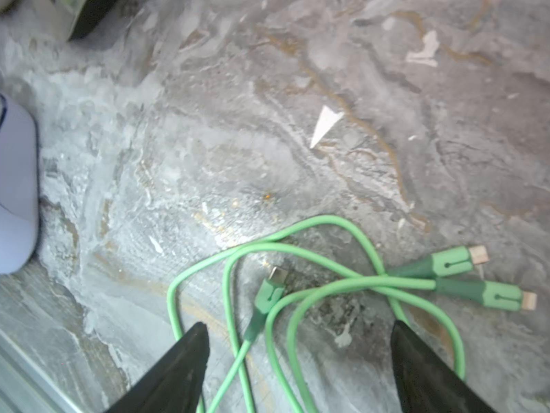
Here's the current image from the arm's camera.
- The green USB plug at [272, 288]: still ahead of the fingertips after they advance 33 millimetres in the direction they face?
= no
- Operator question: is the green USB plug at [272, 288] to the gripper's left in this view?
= yes
